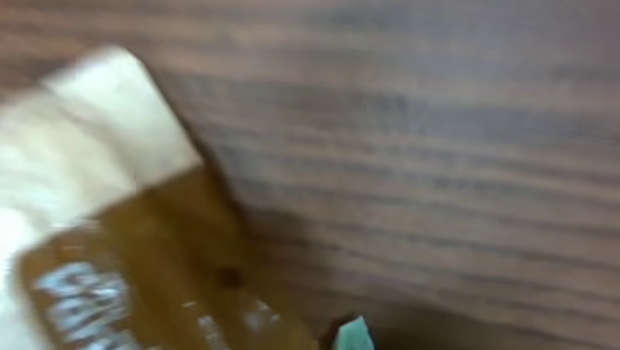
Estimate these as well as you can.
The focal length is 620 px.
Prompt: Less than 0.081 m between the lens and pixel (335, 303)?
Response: No.

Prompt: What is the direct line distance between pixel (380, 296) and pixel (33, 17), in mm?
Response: Roughly 143 mm in a straight line.

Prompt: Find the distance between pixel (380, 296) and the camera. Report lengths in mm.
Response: That's 196 mm.

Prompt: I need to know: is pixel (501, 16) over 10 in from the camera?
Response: No.

